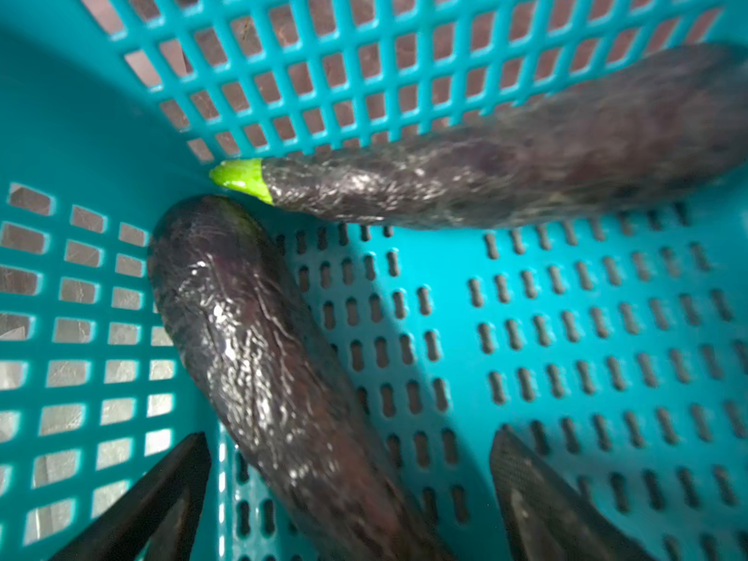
gripper advance to level with the teal basket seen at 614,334 ... 2.1 centimeters
the eggplant seen at 259,359 lateral offset from the fingertips ... 2.5 centimeters to the left
up/down move to align with the teal basket (tool frame) ... 2.6 centimeters up
left or right from the gripper to the teal basket ... right
